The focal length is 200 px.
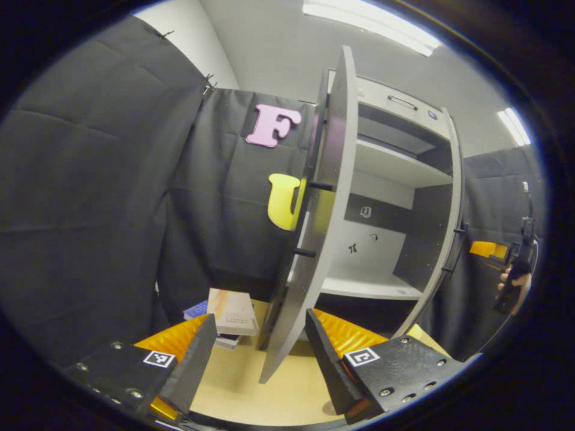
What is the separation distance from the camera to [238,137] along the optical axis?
967 millimetres

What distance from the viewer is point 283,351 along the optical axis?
22.3cm

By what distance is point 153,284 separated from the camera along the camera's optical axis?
0.741 meters

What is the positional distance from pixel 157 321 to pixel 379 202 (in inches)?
53.89

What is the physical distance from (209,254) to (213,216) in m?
0.223

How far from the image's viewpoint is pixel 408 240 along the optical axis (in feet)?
2.069

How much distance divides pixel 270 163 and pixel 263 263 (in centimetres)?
59.6

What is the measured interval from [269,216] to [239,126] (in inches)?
24.44

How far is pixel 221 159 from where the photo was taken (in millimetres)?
922

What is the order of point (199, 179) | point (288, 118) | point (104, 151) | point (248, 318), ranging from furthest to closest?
1. point (288, 118)
2. point (199, 179)
3. point (248, 318)
4. point (104, 151)

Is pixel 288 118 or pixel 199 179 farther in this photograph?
pixel 288 118

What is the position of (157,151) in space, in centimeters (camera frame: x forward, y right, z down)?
(67.6, -57.1, -33.9)

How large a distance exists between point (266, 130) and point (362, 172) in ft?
2.068

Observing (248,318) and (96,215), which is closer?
(96,215)

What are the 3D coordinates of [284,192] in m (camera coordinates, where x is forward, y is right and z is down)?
(0.970, -0.012, -0.133)

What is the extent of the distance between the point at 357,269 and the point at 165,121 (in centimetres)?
114.2

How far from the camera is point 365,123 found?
1.771 feet

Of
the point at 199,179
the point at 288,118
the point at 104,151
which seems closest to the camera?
the point at 104,151

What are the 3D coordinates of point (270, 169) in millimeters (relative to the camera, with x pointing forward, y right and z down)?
(988, -85, -280)

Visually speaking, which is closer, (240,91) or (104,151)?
(104,151)

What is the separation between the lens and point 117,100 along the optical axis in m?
0.359

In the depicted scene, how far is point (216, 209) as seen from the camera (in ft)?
2.921

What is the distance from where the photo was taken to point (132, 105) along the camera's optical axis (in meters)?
0.444
